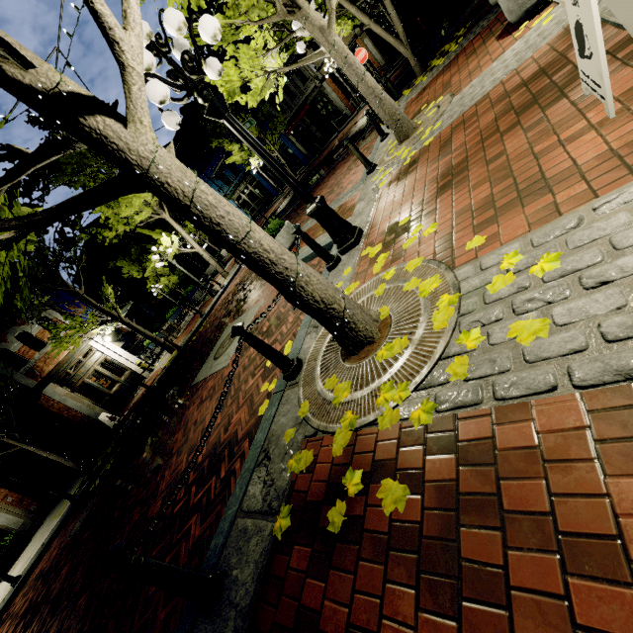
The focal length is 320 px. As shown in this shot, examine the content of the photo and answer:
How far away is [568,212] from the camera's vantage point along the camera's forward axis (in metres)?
2.09

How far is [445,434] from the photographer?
1762 millimetres

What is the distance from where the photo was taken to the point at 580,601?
103 centimetres

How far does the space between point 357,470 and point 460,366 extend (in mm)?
917

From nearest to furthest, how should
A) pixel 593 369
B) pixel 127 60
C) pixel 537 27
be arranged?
pixel 593 369
pixel 127 60
pixel 537 27

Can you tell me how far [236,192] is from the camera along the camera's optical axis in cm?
3484

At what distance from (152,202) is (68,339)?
720cm

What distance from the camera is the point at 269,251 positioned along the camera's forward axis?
2.42 metres

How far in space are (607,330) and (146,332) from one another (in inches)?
611

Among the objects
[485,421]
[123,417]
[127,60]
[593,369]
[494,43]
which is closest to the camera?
[593,369]

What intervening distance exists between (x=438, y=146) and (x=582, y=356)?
438 cm

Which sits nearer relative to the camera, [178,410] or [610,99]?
[610,99]

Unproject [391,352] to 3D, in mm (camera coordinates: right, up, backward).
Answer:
(588, -284, -2492)

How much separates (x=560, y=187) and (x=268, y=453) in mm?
3213

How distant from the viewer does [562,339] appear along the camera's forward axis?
5.16ft

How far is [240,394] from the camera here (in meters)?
4.96

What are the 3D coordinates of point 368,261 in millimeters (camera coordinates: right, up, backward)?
(670, 709, -4086)

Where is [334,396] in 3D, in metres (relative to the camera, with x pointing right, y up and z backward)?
(0.16, -0.69, -2.72)

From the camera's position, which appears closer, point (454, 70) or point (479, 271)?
point (479, 271)

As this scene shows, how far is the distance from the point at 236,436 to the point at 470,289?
3.31 meters

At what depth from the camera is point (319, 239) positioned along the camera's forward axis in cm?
674

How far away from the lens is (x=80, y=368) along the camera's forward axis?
14906mm

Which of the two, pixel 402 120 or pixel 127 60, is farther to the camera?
pixel 402 120
